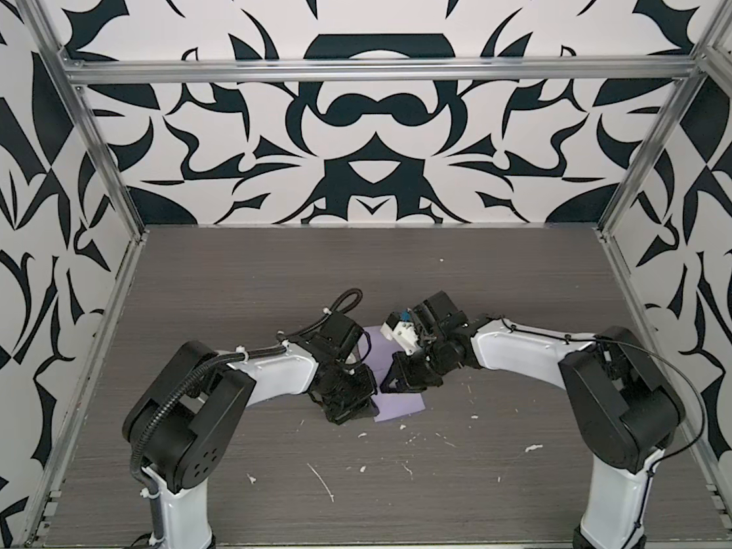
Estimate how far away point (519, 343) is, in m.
0.634
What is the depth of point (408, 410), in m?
0.921
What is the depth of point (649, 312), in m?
1.140
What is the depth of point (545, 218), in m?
1.285
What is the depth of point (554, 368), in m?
0.578
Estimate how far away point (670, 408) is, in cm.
52.9
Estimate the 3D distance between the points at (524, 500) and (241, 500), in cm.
48.0
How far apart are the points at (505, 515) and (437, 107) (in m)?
0.788
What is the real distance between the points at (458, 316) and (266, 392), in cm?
34.6
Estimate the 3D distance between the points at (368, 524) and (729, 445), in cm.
66.5
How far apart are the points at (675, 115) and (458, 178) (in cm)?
45.5
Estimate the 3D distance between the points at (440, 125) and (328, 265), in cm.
40.9
